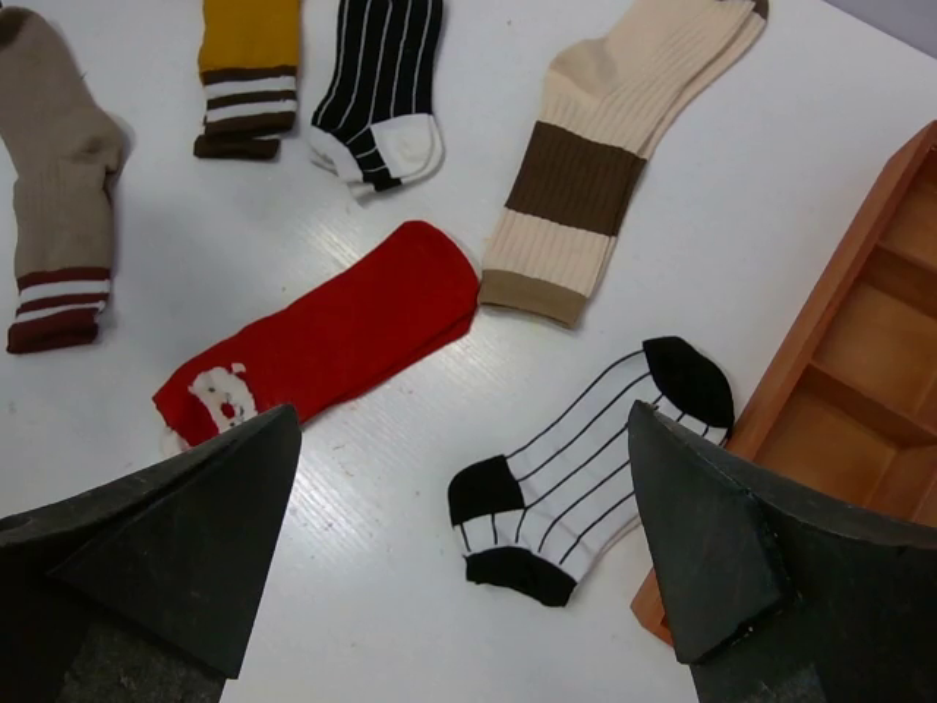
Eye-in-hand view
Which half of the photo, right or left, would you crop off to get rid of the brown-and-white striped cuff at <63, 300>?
Left

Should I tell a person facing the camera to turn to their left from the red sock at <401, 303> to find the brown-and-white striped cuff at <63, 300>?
No

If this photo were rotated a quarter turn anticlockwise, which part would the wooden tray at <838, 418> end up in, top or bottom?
Top

